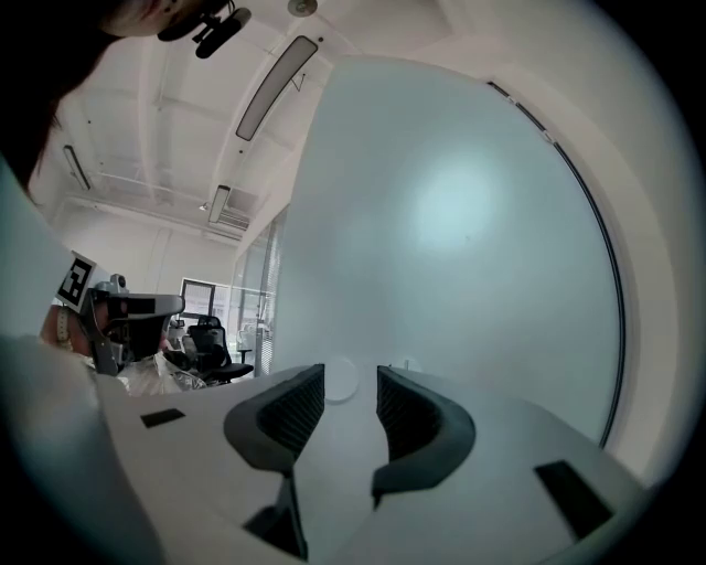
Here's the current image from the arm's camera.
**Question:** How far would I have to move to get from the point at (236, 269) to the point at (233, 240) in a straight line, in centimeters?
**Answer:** roughly 94.4 centimeters

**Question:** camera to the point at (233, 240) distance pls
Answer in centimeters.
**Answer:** roughly 369.2 centimeters

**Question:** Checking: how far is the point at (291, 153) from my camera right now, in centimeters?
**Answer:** roughly 232.2 centimeters

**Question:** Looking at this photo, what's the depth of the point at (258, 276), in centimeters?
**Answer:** roughly 205.4 centimeters

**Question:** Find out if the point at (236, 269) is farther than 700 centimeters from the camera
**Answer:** no

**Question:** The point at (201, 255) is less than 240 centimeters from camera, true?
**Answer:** no

